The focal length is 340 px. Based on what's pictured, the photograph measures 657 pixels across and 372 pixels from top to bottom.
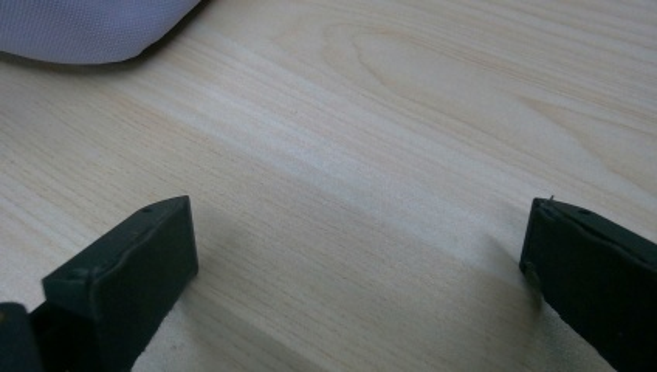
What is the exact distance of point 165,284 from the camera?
2.68 inches

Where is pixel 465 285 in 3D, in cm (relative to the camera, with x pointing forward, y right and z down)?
(9.5, 3.9, 2.8)

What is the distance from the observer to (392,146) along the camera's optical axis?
116mm

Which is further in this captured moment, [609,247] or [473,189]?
[473,189]

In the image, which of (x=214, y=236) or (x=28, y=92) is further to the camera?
(x=28, y=92)

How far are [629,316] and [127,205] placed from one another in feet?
0.416

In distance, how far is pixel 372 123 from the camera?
0.395 feet

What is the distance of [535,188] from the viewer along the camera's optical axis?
4.29 inches

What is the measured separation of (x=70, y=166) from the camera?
0.367 feet

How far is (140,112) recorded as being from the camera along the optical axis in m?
0.123

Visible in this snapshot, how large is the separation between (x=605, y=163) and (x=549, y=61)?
0.158 feet

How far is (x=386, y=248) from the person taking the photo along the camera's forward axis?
100 mm

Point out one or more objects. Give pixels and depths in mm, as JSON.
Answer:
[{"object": "case", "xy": [84, 27], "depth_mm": 115}]

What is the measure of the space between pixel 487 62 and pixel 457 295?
94 mm

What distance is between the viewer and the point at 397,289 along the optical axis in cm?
9.4

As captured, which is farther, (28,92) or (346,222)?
(28,92)

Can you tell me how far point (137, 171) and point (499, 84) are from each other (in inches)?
5.33

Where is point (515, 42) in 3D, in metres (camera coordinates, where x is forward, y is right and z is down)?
(0.140, 0.078, -0.060)
